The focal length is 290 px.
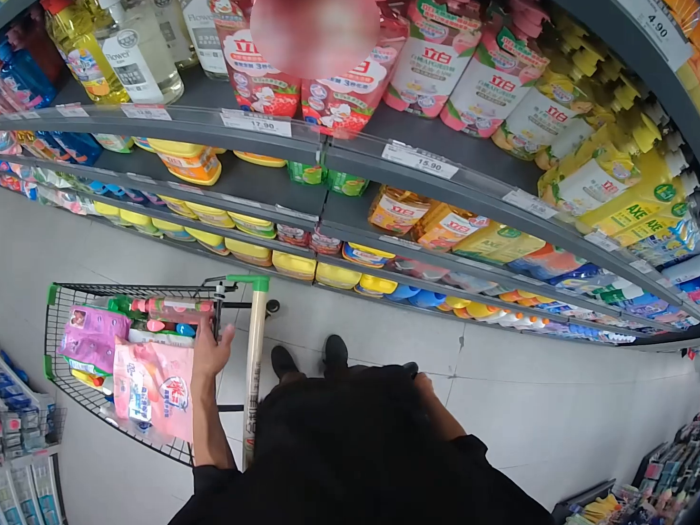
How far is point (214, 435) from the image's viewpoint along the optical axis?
405 mm

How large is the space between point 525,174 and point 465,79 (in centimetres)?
21.9

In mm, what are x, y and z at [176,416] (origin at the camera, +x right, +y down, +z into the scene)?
(-465, 438, 624)

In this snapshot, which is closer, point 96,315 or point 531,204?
point 531,204

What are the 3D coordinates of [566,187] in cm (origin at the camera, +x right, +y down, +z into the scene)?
(33.1, -10.6, 34.2)

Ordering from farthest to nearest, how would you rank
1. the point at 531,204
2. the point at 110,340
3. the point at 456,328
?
the point at 456,328
the point at 110,340
the point at 531,204

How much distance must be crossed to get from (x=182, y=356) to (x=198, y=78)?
0.674 m

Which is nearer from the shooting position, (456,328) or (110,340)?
(110,340)

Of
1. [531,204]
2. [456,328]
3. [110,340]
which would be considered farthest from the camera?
[456,328]

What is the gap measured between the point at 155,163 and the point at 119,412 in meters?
0.716

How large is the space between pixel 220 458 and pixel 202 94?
608 millimetres

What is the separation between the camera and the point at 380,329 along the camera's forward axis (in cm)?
147.9

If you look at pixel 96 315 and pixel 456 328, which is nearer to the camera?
pixel 96 315

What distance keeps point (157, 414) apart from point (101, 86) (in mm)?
791

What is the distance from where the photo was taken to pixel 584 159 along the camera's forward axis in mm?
299

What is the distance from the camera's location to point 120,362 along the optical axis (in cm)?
58.6

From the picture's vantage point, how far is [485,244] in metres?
0.606

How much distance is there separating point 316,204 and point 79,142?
774mm

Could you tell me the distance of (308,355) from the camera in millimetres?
1431

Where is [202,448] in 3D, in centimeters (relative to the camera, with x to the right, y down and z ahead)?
(-24.3, 32.7, 38.3)

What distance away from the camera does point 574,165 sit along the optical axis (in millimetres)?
319

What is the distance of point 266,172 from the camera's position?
0.680 metres

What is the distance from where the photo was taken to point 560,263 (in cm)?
61.6
